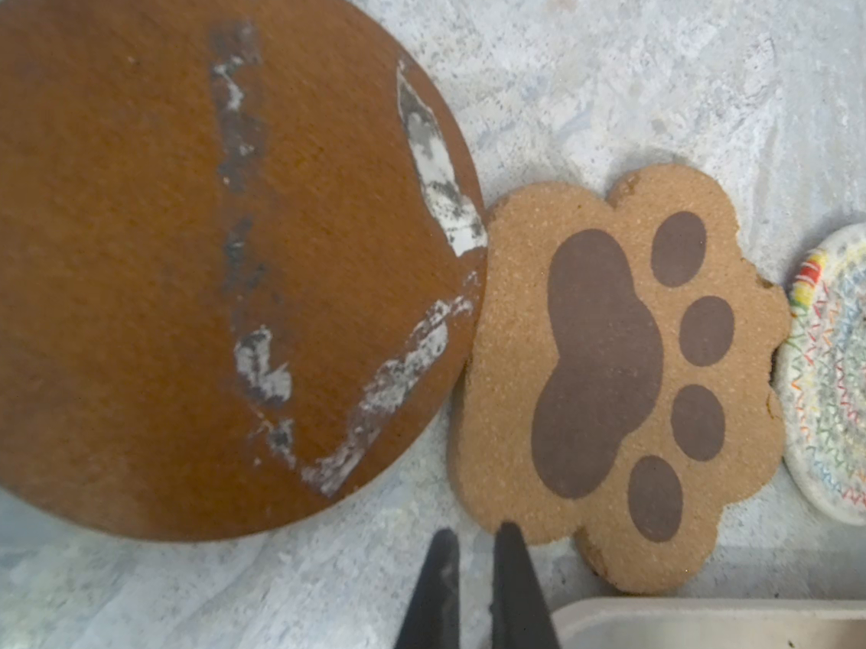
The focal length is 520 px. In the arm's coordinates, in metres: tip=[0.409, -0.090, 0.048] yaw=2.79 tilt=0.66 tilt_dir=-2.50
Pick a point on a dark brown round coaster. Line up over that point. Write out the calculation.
Dark brown round coaster: at (176, 232)
Spot straight below the gripper: (406, 494)
Gap right in the image ≈ -0.049 m
Gap up in the image ≈ 0.056 m
Image right, in the arm's axes = (cos(yaw), sin(yaw)) = (cos(2.79), sin(2.79)) = (-0.939, 0.344)
Image up, in the arm's axes = (-sin(yaw), cos(yaw)) = (-0.344, -0.939)
Move = gap right × image right + gap up × image up = -0.049 × (-0.939, 0.344) + 0.056 × (-0.344, -0.939) = (0.027, -0.069) m
Target = tip + move = (0.409, -0.090) + (0.027, -0.069) = (0.436, -0.159) m
Length of the move = √(0.027² + (-0.069)²) = 0.074 m
Lined up already (within 0.02 m)? 0.074 ≥ 0.02, so no
